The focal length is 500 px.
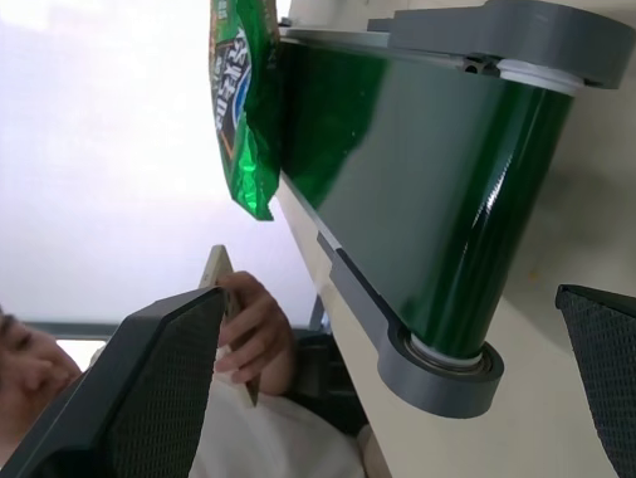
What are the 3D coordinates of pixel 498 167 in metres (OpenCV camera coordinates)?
(0.043, -0.017, 0.116)

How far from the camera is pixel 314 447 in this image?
68.3 centimetres

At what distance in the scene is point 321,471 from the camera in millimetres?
660

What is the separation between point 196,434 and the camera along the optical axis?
87 millimetres

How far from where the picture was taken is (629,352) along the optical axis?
0.246 ft

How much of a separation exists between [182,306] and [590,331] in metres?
0.073

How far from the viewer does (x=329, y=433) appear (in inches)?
27.96

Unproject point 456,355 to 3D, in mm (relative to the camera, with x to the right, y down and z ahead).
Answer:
(38, 32, 134)

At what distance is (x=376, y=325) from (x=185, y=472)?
85 mm

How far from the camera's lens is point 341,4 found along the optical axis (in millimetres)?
467

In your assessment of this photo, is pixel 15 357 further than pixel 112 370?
Yes

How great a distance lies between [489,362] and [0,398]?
0.566 m

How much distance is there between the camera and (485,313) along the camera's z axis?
0.430 ft

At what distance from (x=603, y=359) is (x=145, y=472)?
7.6cm

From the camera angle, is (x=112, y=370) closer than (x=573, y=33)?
Yes

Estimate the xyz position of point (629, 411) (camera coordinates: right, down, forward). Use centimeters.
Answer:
(5.0, 2.8, 7.5)

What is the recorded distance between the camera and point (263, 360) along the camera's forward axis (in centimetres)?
54.8

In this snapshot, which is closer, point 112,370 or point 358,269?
point 112,370

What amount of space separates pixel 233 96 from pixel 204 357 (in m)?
0.233

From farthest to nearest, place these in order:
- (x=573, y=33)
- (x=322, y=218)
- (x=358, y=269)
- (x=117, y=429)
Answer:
(x=322, y=218) → (x=358, y=269) → (x=573, y=33) → (x=117, y=429)

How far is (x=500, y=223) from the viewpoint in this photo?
11.9 cm

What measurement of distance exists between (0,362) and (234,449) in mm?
279

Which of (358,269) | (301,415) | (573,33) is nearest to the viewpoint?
(573,33)
